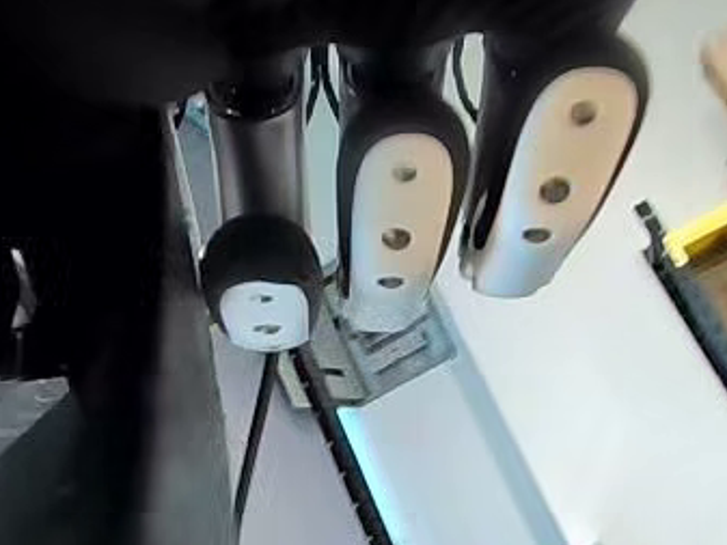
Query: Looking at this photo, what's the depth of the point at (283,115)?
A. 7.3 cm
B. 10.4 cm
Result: B
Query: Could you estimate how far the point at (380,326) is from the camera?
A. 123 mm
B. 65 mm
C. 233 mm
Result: A
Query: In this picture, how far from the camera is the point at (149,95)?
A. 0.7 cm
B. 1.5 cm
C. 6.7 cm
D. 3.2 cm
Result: C
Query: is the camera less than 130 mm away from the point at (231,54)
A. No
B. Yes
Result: B
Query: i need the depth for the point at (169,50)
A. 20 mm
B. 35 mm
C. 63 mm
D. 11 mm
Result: C
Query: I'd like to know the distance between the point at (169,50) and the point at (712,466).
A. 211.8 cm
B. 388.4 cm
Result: A
